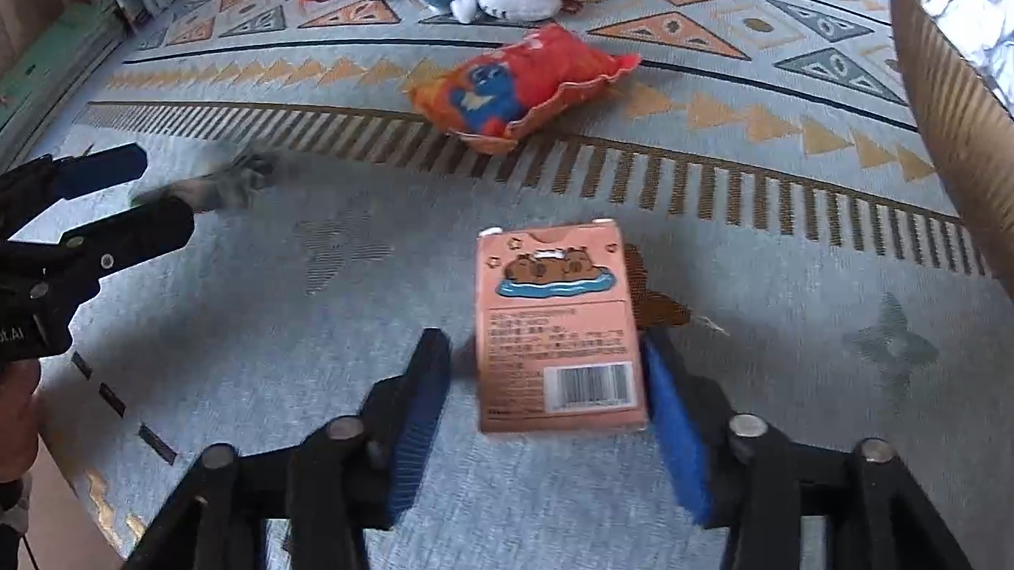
### Hey, how wide's the pink capybara box in millimetres? Number only.
41

### Compute the norm of the vector from the patterned table cloth located at (683,549) to the pink capybara box located at (562,335). Measure in millimetres. Number only.
70

